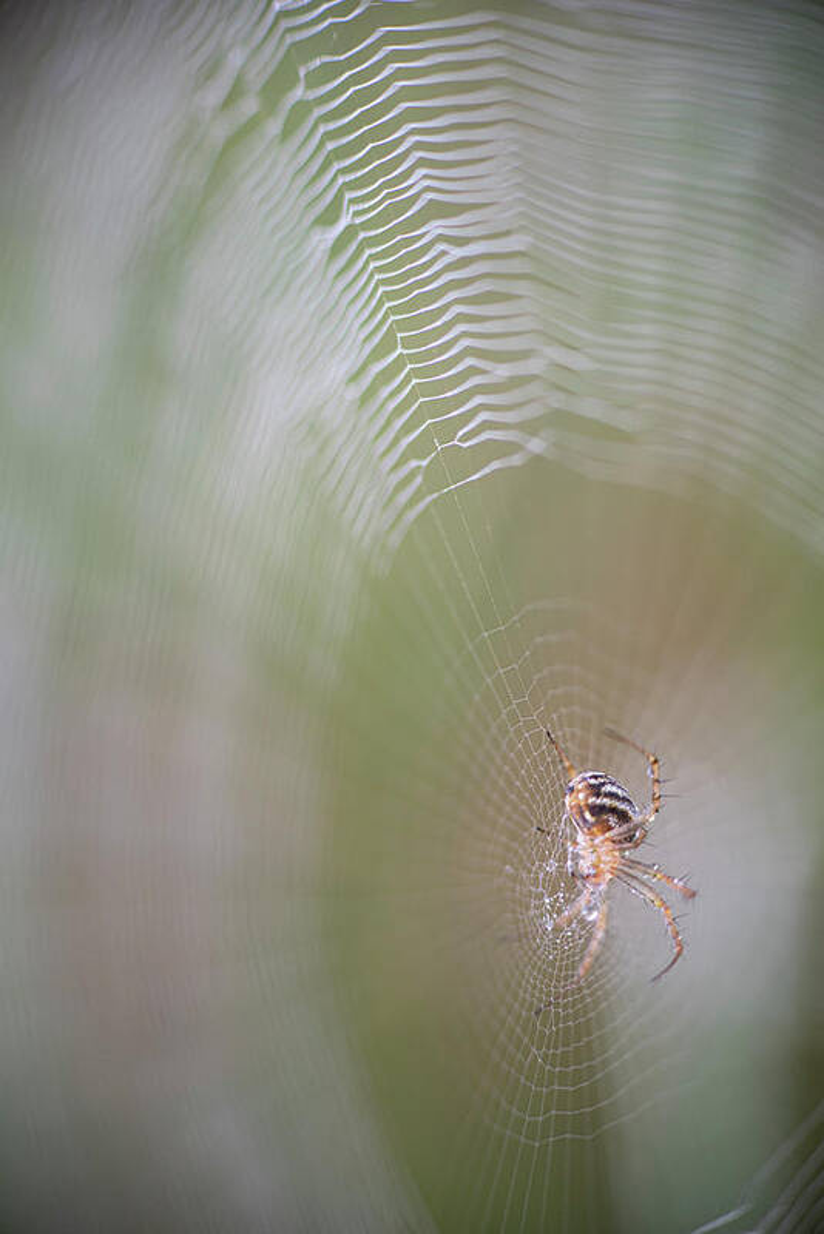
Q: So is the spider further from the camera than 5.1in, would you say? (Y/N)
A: N
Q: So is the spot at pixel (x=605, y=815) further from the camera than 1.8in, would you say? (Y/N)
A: Y
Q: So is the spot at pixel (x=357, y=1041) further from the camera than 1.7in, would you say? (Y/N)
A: Y
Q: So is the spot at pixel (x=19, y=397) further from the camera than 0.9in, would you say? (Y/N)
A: Y
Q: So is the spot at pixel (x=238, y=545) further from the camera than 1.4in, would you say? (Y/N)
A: Y
